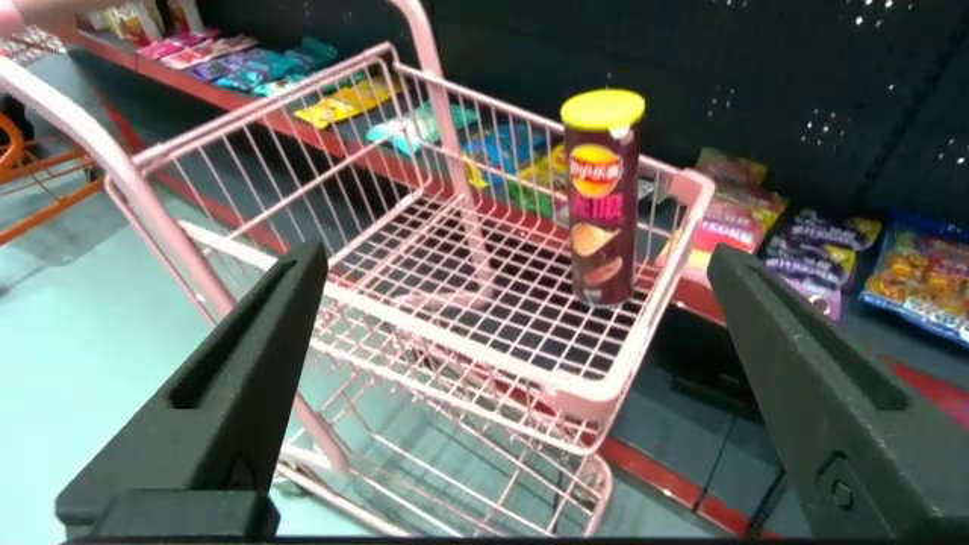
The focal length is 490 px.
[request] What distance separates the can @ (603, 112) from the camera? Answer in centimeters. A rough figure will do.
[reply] ~41 centimeters
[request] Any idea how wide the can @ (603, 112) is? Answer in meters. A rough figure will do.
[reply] ~0.06 meters
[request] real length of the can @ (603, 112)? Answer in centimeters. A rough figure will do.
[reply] ~22 centimeters
